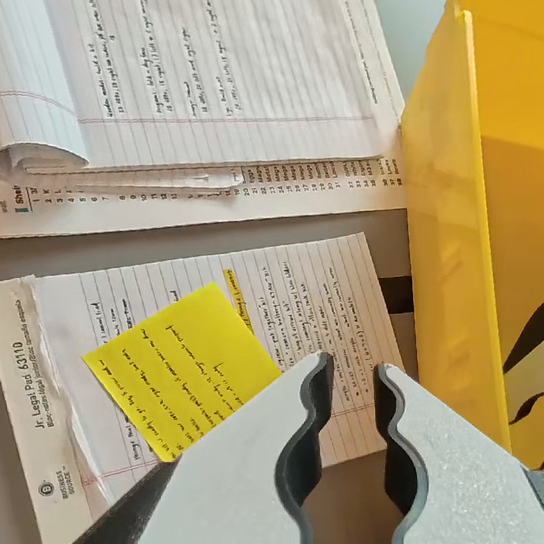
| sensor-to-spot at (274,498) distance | 8.2 cm |
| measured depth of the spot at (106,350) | 28.2 cm |
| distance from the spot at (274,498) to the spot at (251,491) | 0.5 cm |
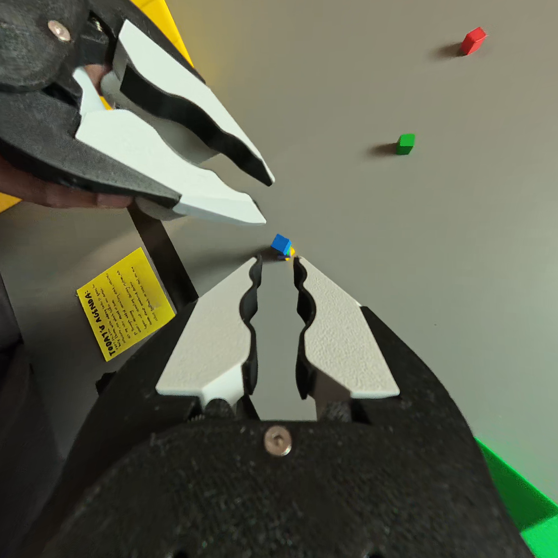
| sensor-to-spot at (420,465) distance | 4.7 cm |
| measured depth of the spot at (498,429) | 15.9 cm |
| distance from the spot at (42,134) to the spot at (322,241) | 16.4 cm |
